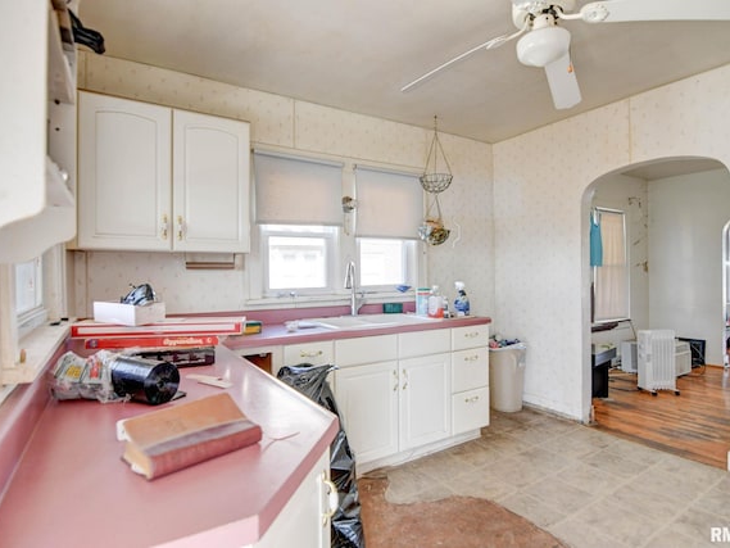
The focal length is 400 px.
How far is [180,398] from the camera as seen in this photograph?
114 cm

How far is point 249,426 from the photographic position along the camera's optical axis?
2.73 ft

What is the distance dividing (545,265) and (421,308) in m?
1.28

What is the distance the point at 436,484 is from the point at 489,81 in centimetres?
255

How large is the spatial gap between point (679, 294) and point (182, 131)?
20.5 feet

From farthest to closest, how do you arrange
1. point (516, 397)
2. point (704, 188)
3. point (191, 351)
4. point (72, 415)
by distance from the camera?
point (704, 188), point (516, 397), point (191, 351), point (72, 415)

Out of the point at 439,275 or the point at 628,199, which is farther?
the point at 628,199

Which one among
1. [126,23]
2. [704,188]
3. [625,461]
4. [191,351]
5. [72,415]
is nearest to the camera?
[72,415]

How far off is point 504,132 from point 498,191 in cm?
56

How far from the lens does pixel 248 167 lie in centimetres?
238

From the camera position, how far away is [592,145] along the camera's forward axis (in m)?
3.21

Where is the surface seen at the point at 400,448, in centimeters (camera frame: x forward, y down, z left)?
(256, 110, -23)

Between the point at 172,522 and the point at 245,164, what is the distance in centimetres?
210

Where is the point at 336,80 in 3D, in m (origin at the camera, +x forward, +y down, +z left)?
(2.64, -1.27, 0.19)

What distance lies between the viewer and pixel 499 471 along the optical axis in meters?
2.51

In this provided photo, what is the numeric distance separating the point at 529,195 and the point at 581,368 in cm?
157

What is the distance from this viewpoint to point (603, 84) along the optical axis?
9.04 feet

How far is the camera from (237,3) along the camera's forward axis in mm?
1864

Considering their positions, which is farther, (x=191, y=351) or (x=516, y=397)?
(x=516, y=397)

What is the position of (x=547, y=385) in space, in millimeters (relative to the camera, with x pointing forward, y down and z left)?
(3541, 974, -1589)

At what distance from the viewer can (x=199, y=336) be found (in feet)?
4.82

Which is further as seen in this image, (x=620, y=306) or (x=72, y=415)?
(x=620, y=306)

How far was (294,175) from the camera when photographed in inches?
113
